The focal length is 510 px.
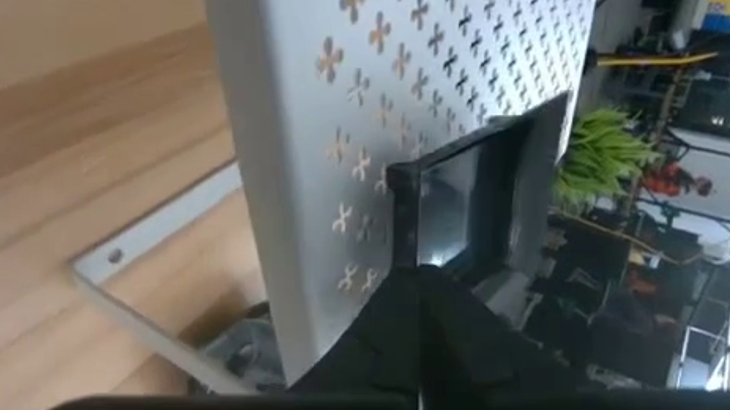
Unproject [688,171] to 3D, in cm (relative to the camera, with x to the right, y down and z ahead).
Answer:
(294.6, -30.9, 459.9)

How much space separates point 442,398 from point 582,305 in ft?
16.374

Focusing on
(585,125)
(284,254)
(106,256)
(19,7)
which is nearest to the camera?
(284,254)

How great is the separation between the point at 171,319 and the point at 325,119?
0.210 metres

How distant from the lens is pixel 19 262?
0.615 feet

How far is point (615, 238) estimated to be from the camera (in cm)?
463.8

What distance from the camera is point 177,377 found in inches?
10.93

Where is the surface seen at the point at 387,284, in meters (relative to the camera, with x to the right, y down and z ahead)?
(0.004, 0.014, 0.093)

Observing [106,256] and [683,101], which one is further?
[683,101]

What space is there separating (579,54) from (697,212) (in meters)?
5.134

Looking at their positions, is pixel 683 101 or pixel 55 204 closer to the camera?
pixel 55 204

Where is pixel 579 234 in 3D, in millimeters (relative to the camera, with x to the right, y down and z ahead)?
(2025, 275, 4801)

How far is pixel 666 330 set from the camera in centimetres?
424.5

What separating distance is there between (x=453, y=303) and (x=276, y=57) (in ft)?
0.158

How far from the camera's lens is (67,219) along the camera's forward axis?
0.651 feet

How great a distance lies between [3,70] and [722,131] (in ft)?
18.280

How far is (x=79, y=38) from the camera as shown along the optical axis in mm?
183

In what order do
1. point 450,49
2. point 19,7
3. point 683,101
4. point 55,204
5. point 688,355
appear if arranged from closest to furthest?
1. point 450,49
2. point 19,7
3. point 55,204
4. point 688,355
5. point 683,101

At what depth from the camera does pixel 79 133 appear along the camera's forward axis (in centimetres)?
19.3

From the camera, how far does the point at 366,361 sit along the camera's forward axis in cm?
6.4

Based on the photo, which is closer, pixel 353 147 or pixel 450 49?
pixel 353 147

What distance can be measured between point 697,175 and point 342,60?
5400mm

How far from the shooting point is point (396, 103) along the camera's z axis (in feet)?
0.356
